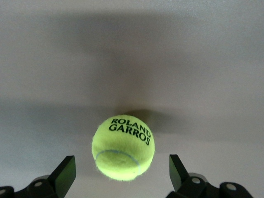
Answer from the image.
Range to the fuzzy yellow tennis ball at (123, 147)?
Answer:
The camera is 14.3 cm from the fuzzy yellow tennis ball at (123, 147).
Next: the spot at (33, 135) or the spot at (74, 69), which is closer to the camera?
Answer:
The spot at (74, 69) is closer to the camera.
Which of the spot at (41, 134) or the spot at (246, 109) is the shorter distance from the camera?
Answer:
I'd say the spot at (246, 109).
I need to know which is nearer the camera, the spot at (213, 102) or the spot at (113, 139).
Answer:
The spot at (113, 139) is in front.
